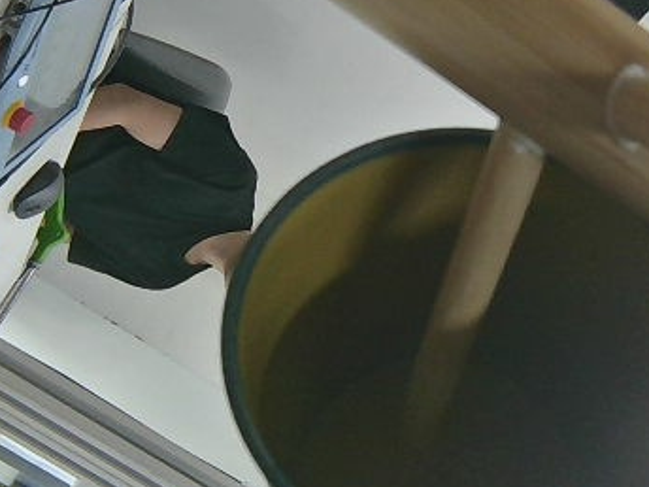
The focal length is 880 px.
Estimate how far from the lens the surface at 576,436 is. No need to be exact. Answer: 0.18 meters
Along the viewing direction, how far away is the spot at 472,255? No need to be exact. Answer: 0.16 meters
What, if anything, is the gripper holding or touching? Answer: Can't tell; no gripper is clearly visible
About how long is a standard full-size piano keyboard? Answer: A standard 88-key piano keyboard is about 1.2 metres long.
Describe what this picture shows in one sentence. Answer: A large round container with a dark green rim and a wooden rod across its opening fills the foreground, with a person in a dark top behind it.
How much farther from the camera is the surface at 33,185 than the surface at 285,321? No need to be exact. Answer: 1.18 meters
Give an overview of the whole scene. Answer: The tilted view shows a big dark-rimmed round object with a yellowish inside, along with pale wooden pieces close to the camera. Behind it, a person in a dark green short-sleeved top is by a grey chair and a workbench. A red and yellow button and a bright green item can be seen on the left, and the floor is pale.
